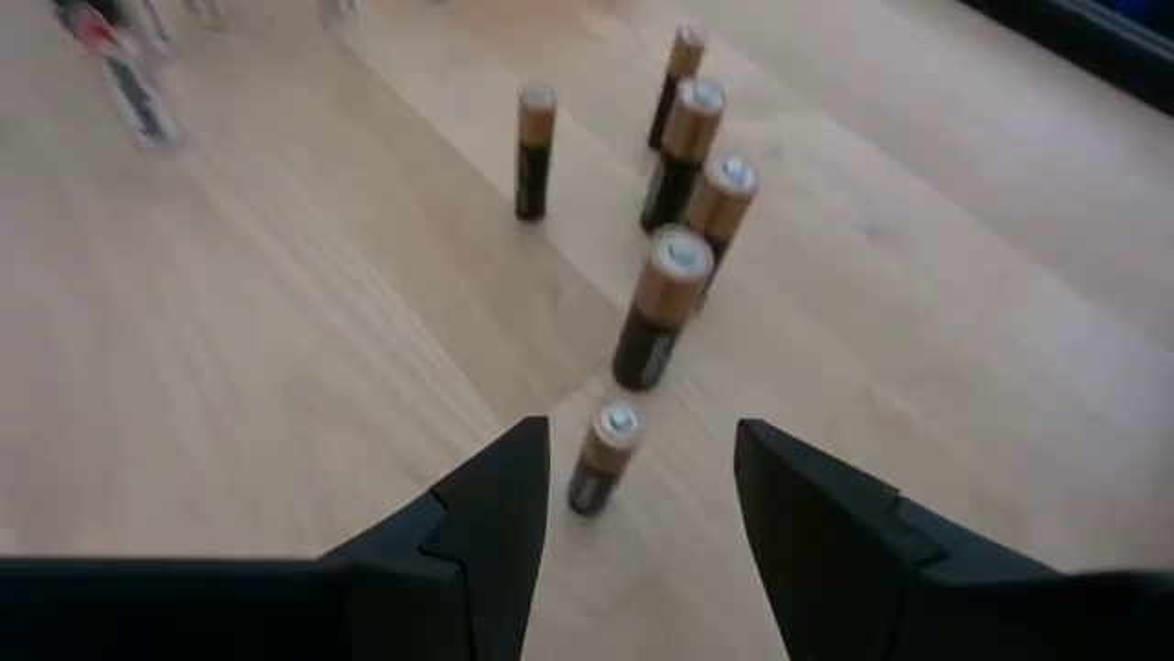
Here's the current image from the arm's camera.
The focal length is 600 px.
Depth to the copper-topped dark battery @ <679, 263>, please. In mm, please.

It's 123 mm away.

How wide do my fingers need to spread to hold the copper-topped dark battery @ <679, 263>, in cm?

That'd be about 1.3 cm.

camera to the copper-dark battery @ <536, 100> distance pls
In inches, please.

About 6.1 in from the camera.

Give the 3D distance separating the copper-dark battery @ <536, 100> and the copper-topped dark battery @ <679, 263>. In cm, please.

That's roughly 6.6 cm.

